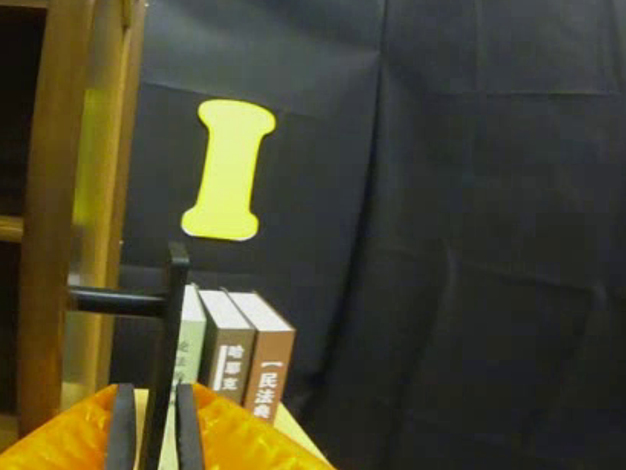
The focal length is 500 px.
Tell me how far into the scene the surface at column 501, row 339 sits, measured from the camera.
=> About 85.9 cm.
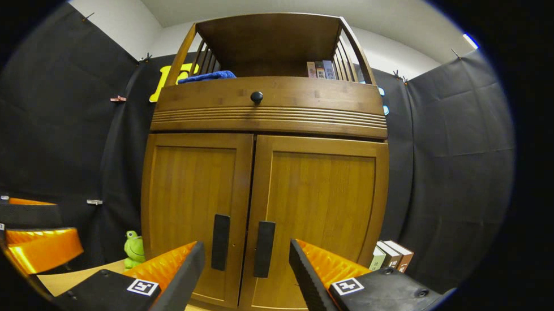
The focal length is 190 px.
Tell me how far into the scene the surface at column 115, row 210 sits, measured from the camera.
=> About 65.7 cm.
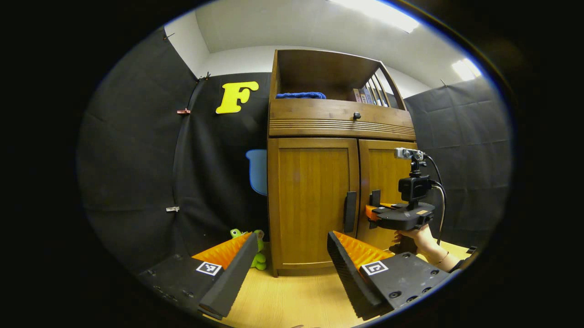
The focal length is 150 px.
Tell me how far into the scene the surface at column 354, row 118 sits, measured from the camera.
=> About 42.8 cm.
